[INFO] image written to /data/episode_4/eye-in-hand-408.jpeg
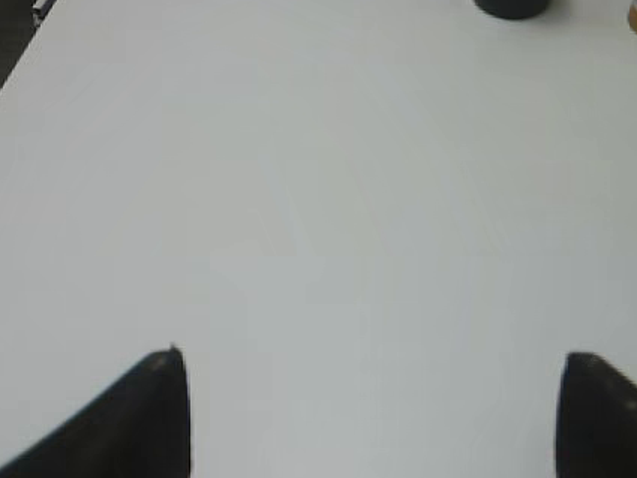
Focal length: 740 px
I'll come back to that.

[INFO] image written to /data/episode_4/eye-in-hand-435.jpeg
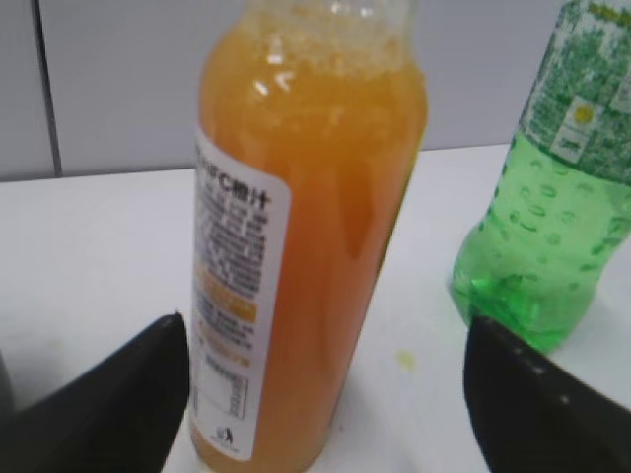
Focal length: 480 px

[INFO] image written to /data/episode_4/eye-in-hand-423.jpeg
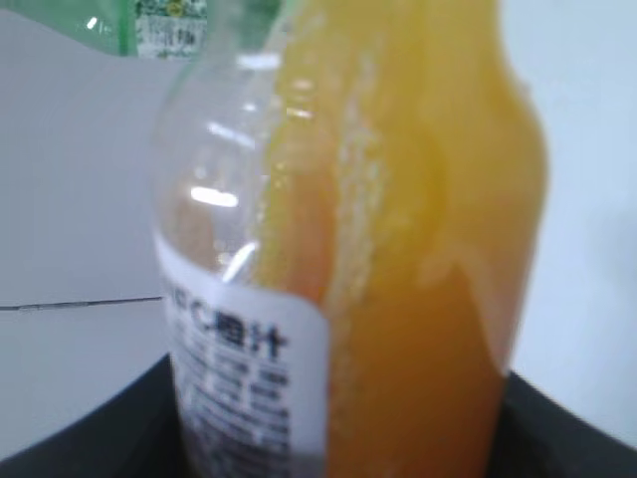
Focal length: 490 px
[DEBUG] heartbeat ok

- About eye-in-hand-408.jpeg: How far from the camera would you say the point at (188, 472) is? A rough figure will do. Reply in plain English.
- Roughly 123 millimetres from the viewpoint.
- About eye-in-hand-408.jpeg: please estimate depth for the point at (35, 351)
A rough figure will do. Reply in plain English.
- It's about 371 millimetres away.
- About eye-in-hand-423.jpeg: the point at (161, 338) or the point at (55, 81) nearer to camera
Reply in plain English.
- The point at (55, 81) is the nearer one.
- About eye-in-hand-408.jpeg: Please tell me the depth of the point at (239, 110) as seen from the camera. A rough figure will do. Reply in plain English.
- It's 470 millimetres away.
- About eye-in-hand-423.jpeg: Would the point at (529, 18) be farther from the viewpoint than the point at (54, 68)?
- no
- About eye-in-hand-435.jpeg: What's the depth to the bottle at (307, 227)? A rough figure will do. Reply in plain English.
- 101 millimetres or so.
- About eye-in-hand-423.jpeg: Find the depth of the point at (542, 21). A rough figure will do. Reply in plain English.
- Close to 196 millimetres.
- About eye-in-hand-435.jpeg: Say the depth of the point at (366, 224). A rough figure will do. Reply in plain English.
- Looks like 106 millimetres.
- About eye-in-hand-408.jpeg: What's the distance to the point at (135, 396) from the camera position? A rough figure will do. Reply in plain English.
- The camera is 103 millimetres from the point at (135, 396).
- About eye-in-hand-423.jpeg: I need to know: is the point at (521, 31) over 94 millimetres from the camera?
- yes
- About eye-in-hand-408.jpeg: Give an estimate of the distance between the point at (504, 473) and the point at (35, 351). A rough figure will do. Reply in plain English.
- 229 millimetres or so.
